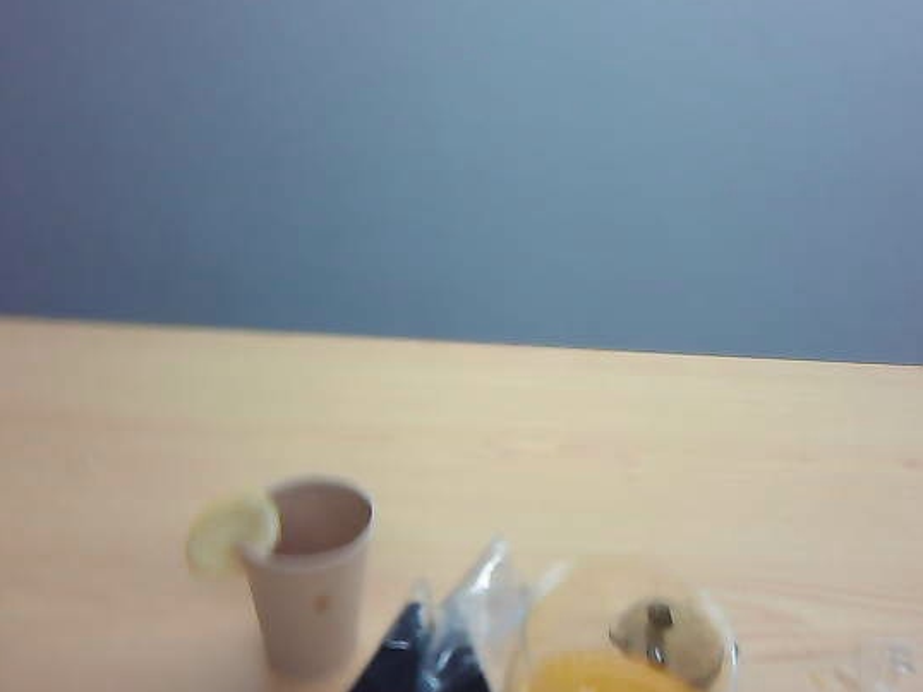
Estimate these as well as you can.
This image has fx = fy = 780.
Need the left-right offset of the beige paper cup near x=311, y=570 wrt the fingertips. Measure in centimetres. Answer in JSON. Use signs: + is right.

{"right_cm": -9.4}

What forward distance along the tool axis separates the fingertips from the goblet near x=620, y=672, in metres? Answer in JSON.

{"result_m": 0.119}

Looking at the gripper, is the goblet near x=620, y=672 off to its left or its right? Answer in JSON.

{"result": "right"}

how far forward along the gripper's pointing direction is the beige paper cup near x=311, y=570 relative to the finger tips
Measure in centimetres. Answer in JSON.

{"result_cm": 22.7}

